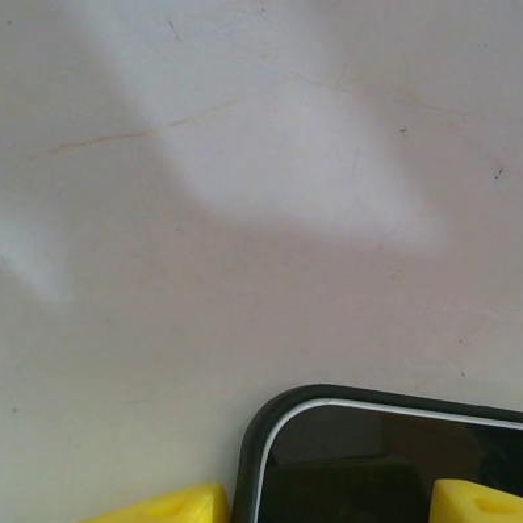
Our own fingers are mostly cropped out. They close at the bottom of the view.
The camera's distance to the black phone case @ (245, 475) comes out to 9 cm.
